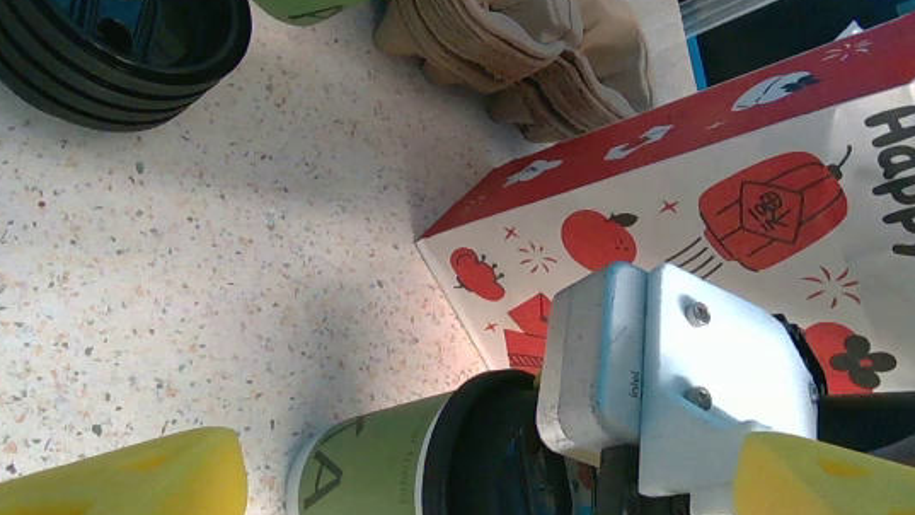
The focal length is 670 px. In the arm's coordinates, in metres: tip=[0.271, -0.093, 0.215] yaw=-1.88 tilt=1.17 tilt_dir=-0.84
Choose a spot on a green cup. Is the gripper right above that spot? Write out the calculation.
Green cup: at (362, 502)
Where the gripper would land: (4, 495)
Offset right in the picture ≈ 0.097 m
Offset up in the picture ≈ 0.002 m
Picture right, in the arm's axes = (cos(yaw), sin(yaw)) = (cos(-1.88), sin(-1.88)) = (-0.304, -0.953)
Picture up, in the arm's axes = (-sin(yaw), cos(yaw)) = (0.953, -0.304)
Move = offset right * picture right + offset up * picture up = 0.097 * (-0.304, -0.953) + 0.002 * (0.953, -0.304) = (-0.028, -0.093) m
Target = tip + move = (0.271, -0.093) + (-0.028, -0.093) = (0.243, -0.186) m
Length of the move = sqrt((-0.028)^2 + (-0.093)^2) = 0.097 m
Lined up (within 0.02 m)? 0.097 >= 0.02, so no
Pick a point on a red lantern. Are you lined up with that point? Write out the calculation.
Red lantern: at (769, 208)
Where the gripper would land: (4, 495)
Offset right in the picture ≈ 0.199 m
Offset up in the picture ≈ 0.119 m
Picture right, in the arm's axes = (cos(yaw), sin(yaw)) = (cos(-1.88), sin(-1.88)) = (-0.304, -0.953)
Picture up, in the arm's axes = (-sin(yaw), cos(yaw)) = (0.953, -0.304)
Move = offset right * picture right + offset up * picture up = 0.199 * (-0.304, -0.953) + 0.119 * (0.953, -0.304) = (0.053, -0.226) m
Target = tip + move = (0.271, -0.093) + (0.053, -0.226) = (0.324, -0.319) m
Length of the move = sqrt(0.053^2 + (-0.226)^2) = 0.232 m
Lined up (within 0.02 m)? 0.232 >= 0.02, so no
